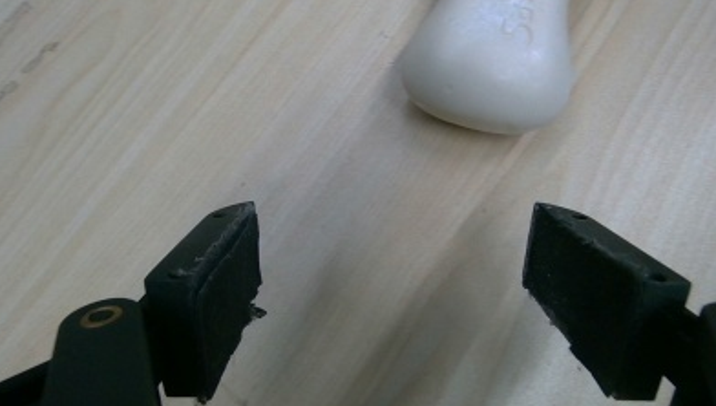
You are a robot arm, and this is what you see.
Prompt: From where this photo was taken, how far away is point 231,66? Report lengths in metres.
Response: It's roughly 0.154m from the lens.

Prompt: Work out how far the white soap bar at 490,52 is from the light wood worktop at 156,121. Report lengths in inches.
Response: Looks like 4.8in.

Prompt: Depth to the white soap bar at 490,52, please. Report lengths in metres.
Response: About 0.111m from the camera.

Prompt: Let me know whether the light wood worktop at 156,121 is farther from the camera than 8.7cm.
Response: Yes.

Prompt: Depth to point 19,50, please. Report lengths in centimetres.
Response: Somewhere near 16.6cm.

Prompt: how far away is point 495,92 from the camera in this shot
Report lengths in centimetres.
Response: 11.1cm.

